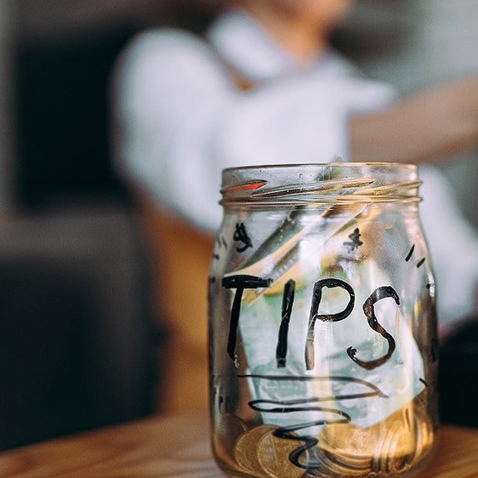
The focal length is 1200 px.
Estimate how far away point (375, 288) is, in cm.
49.3
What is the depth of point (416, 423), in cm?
50.4
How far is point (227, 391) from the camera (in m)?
0.50
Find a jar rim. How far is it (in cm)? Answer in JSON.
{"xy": [318, 184], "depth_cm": 48.9}
